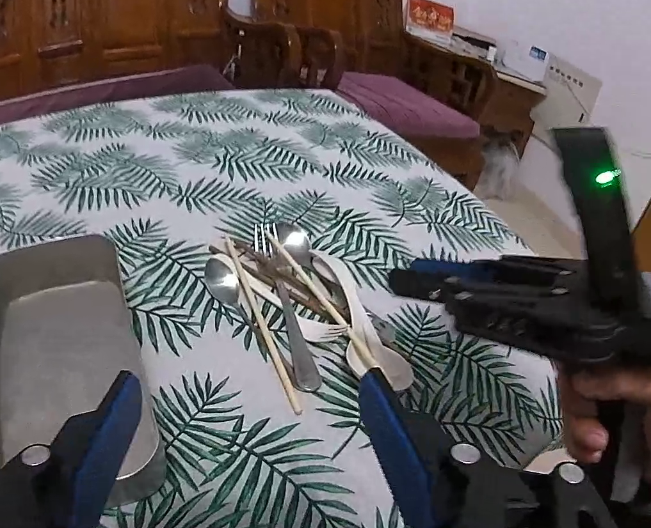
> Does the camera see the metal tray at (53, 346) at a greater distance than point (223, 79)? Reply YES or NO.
NO.
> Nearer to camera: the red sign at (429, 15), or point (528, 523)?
Point (528, 523).
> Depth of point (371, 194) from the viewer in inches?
About 20.8 inches.
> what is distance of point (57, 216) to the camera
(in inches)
About 14.5 inches.
